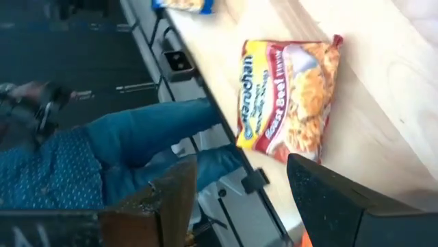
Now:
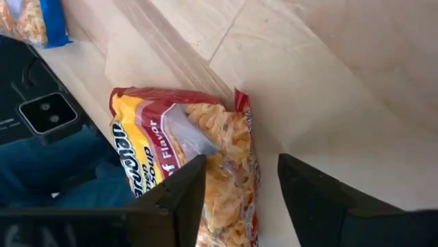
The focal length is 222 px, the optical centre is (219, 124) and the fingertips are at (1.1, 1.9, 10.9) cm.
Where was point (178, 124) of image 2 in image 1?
[296, 51]
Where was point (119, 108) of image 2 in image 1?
[253, 46]
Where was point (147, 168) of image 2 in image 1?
[260, 86]
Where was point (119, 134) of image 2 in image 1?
[248, 63]
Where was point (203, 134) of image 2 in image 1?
[310, 56]
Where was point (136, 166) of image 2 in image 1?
[250, 87]
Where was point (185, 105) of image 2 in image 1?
[300, 43]
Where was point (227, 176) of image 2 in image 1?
[320, 81]
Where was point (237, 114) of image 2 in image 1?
[334, 46]
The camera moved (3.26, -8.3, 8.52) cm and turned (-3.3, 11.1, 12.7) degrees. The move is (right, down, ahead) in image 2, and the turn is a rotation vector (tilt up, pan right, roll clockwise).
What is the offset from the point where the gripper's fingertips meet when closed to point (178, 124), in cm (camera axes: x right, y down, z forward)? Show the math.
Same point in image 1: (296, 51)
Lens distortion: small
Corrected for the turn = (296, 51) rotated by (3.3, -11.1, -12.7) degrees = (233, 30)
Parallax in y = 30 - 124 = -94 px
Pixels from centre = 30 - 124 = -94 px
Depth = (focal length × move down - pixels from centre × move ahead) / parallax = (222 × (-8.3) - (-94) × 8.52) / (-94) = (-1842.6 - (-800.88)) / (-94) = -1041.72 / (-94) = 11.1 cm
Right of the camera = (x - centre x) × depth / focal length = (178 - 219) × 11.1 / 222 = -2.0 cm
Down from the camera = (y - centre y) × depth / focal length = (124 - 124) × 11.1 / 222 = 0.0 cm
From the fingertips = (right, down, depth) - fingertips = (-2.0, 0.0, 11.1) - (1.1, 1.9, 10.9) = (-3.1, -1.9, 0.2) cm
Between the fingers? maybe
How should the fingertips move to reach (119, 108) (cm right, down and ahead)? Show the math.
Same point in image 1: (253, 46)
Lens distortion: small
Corrected for the turn = (253, 46) rotated by (3.3, -11.1, -12.7) degrees = (191, 31)
Parallax in y = 31 - 108 = -77 px
Pixels from centre = 31 - 124 = -93 px
Depth = (focal length × move down - pixels from centre × move ahead) / parallax = (222 × (-8.3) - (-93) × 8.52) / (-77) = (-1842.6 - (-792.36)) / (-77) = -1050.24 / (-77) = 13.6 cm
Right of the camera = (x - centre x) × depth / focal length = (119 - 219) × 13.6 / 222 = -6.1 cm
Down from the camera = (y - centre y) × depth / focal length = (108 - 124) × 13.6 / 222 = -1.0 cm
From the fingertips = (right, down, depth) - fingertips = (-6.1, -1.0, 13.6) - (1.1, 1.9, 10.9) = (-7.2, -2.9, 2.7) cm
Between the fingers? no
